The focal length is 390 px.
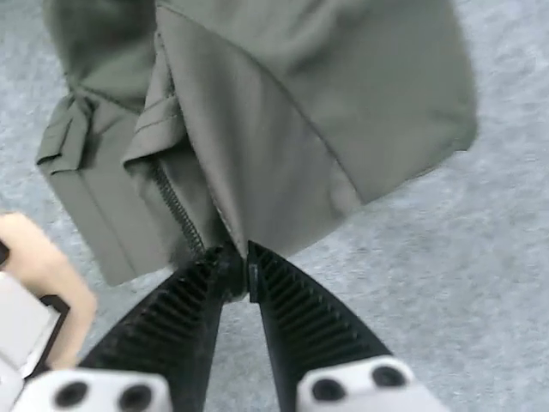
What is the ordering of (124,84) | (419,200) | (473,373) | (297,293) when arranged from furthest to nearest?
1. (473,373)
2. (419,200)
3. (124,84)
4. (297,293)

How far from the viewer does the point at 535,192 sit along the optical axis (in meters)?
0.254

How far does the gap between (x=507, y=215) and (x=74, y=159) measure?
273 mm

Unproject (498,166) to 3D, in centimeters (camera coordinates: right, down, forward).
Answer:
(14.3, -2.1, 24.5)

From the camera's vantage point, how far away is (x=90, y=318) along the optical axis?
0.881 feet

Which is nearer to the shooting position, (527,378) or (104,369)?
(104,369)

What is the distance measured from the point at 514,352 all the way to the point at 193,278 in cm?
31.5

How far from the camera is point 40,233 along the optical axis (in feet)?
0.794

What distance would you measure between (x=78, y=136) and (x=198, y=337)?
0.554ft

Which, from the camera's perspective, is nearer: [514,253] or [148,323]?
[148,323]

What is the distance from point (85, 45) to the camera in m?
0.200

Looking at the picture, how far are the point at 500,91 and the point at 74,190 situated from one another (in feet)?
0.838

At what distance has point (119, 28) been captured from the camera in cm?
19.9

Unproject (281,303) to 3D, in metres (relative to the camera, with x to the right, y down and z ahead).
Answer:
(0.003, 0.028, 0.106)

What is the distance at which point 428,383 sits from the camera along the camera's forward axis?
316mm

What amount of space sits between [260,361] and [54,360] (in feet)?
0.487

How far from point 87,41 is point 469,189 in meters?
0.238

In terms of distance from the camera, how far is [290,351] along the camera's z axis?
3.51 inches

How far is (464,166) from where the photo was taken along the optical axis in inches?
9.58

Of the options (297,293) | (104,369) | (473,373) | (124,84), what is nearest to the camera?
(104,369)

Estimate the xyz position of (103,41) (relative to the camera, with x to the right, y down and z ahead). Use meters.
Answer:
(-0.086, -0.081, 0.201)

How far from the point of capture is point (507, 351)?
314 millimetres
